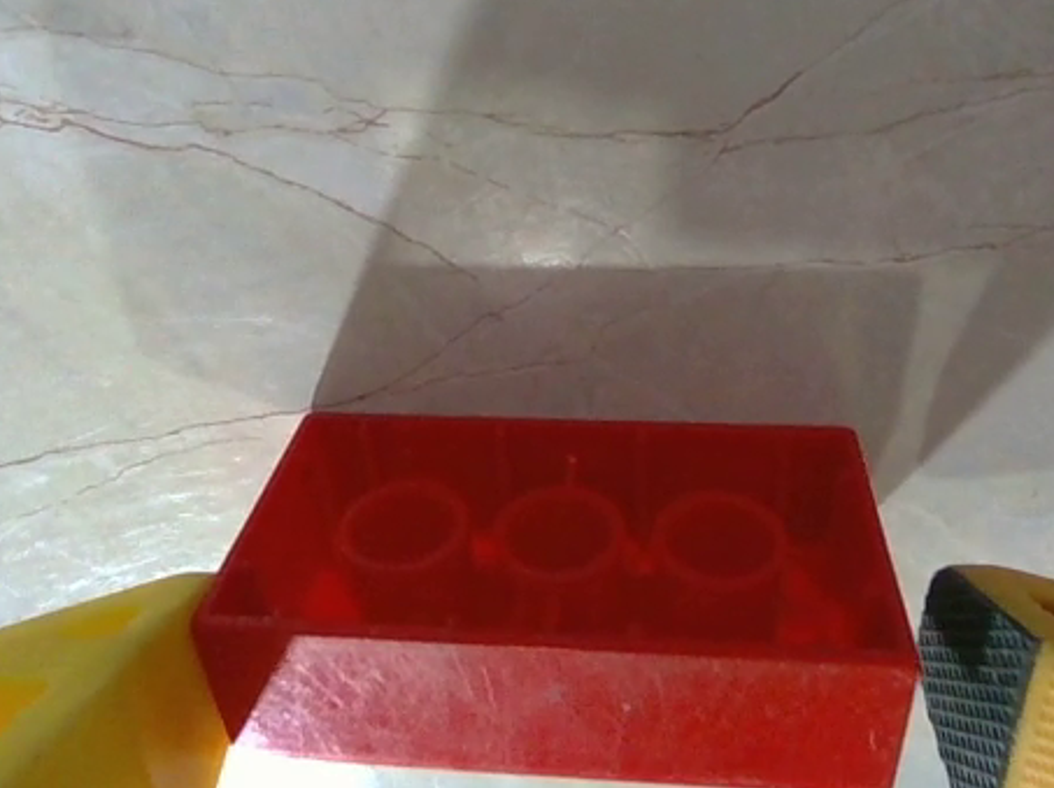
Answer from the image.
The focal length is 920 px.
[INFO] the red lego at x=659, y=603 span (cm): 6
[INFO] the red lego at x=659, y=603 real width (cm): 3
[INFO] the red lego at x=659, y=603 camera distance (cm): 9
